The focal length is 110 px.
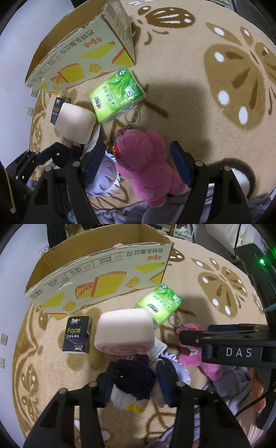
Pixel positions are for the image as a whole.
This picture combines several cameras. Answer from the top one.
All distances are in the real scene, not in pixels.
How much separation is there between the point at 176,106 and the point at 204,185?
0.363 ft

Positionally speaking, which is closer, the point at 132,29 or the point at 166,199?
the point at 166,199

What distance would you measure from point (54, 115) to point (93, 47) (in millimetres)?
182

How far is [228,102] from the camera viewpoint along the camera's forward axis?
0.116 m

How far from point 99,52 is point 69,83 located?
11.7 cm

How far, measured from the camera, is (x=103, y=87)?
0.147m

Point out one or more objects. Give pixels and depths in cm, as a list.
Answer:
- beige patterned carpet (172, 72): 14.7 cm
- fuzzy pink plush bear (146, 165): 10.4 cm

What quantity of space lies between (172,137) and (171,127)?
0.015 metres

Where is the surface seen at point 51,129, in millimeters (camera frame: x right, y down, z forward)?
(-233, 39, 215)

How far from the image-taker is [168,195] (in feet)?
0.412

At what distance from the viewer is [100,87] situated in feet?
0.489

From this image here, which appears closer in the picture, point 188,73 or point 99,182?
point 99,182

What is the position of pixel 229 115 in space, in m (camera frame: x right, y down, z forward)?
(0.136, 0.001, 0.114)

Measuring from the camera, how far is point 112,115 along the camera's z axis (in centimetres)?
14.5

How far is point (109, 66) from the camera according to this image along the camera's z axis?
163 mm

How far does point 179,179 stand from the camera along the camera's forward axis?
10.5 centimetres

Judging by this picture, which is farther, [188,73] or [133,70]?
[133,70]

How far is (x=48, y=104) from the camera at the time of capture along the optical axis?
0.244 metres
